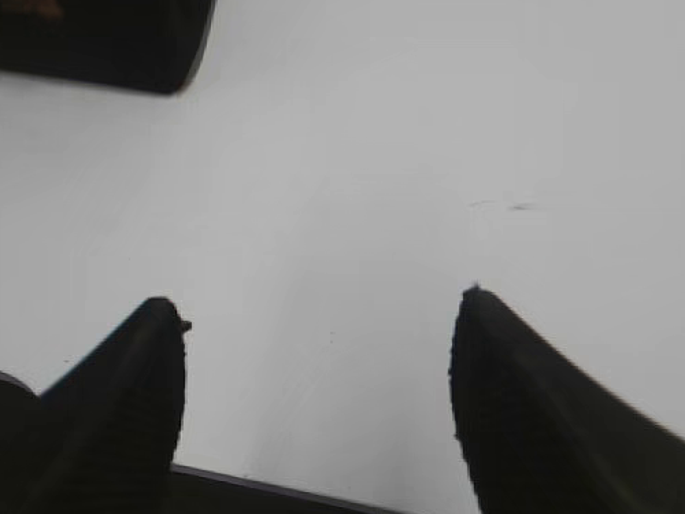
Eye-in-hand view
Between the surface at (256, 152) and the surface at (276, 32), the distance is 10 cm.
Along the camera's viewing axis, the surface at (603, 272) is 39 cm out.
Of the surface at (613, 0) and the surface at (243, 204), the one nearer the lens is the surface at (243, 204).
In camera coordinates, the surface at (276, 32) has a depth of 45 cm.
